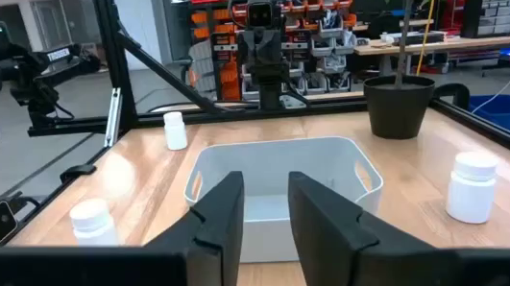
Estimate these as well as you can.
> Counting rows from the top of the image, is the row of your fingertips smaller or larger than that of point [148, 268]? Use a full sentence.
The row number is smaller for the fingertips.
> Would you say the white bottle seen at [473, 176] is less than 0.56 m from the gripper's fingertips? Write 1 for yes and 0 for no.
1
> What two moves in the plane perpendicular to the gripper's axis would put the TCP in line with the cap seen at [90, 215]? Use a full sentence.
Before approaching the cap seen at [90, 215], the arm must first move 0.158 m to the left and 0.137 m down.
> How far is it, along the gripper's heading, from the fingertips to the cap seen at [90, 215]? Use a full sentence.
The gripper's remaining advance to be level with the cap seen at [90, 215] is 0.170 m.
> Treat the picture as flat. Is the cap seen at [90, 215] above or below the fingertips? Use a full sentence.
In the picture, the cap seen at [90, 215] is below the fingertips.
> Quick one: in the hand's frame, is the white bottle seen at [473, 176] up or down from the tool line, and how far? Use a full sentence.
For the arm to point straight at the white bottle seen at [473, 176], its up/down shift in the tool frame is 0.106 m down.
